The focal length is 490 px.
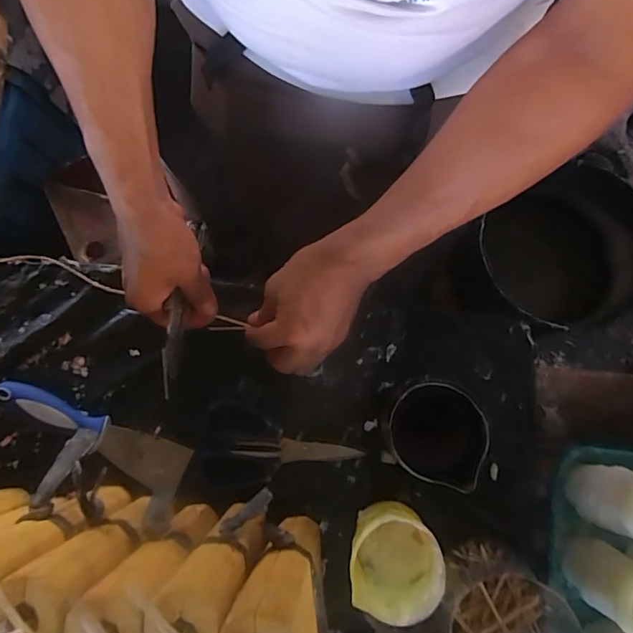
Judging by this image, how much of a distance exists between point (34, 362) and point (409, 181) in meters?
0.438

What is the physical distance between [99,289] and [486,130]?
1.381 feet

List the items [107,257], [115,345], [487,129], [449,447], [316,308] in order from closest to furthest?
1. [487,129]
2. [316,308]
3. [449,447]
4. [115,345]
5. [107,257]

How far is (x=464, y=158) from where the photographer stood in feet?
1.144

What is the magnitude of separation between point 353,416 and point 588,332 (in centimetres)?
113.1

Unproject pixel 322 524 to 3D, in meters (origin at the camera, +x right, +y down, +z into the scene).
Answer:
(0.006, 0.201, 0.504)

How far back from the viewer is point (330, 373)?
1.716 feet

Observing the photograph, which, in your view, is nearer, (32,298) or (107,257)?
(32,298)

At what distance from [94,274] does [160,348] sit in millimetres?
111

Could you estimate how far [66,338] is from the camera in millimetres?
535

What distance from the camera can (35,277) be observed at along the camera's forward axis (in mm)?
539

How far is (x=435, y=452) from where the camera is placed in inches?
19.09

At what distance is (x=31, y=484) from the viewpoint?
51.7 cm

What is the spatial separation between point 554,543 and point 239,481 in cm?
32.2

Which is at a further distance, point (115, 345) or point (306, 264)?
point (115, 345)

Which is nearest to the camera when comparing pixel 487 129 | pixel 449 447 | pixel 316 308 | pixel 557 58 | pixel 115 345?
pixel 557 58

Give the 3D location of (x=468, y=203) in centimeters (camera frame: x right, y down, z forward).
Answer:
(11.5, -8.6, 36.4)

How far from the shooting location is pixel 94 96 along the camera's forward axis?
361mm

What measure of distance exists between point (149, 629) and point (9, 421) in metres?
0.327

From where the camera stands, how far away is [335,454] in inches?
20.14

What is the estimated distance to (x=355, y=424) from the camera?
513 mm

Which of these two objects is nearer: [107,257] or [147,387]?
[147,387]

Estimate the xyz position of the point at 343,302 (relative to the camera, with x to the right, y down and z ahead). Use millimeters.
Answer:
(23, -14, 426)
